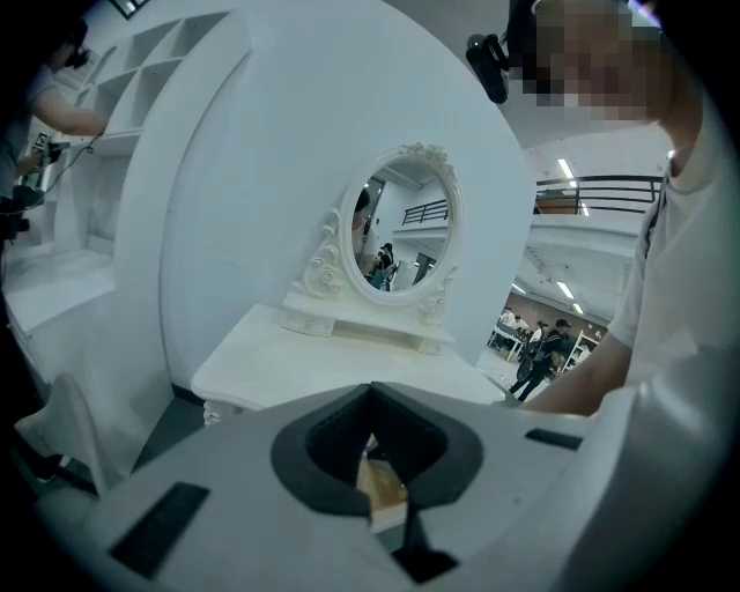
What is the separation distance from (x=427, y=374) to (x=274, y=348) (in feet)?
1.628

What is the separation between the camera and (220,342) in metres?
0.638

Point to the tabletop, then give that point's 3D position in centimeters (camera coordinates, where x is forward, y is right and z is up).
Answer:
(335,353), at (51.7, -10.2, -17.7)

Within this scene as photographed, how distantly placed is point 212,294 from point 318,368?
1.903 feet

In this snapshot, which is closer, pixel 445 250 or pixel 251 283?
pixel 251 283

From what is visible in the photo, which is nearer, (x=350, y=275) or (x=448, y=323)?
(x=350, y=275)

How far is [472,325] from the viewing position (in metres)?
0.967

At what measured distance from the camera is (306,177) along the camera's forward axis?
0.556 m

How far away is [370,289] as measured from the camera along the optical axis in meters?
0.702

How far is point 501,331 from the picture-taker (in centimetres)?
427.4

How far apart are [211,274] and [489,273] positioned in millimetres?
1385

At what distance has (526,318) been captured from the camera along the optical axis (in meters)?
3.998

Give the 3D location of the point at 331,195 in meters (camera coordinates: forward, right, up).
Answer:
(0.595, -0.142, 0.375)

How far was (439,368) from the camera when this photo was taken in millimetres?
632

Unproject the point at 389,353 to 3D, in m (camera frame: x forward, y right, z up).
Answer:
(0.625, 0.073, -0.213)

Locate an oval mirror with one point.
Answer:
[399, 227]

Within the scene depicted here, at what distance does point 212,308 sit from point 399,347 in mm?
820

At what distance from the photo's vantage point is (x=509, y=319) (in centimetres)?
423.1

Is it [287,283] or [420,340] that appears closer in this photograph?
[287,283]
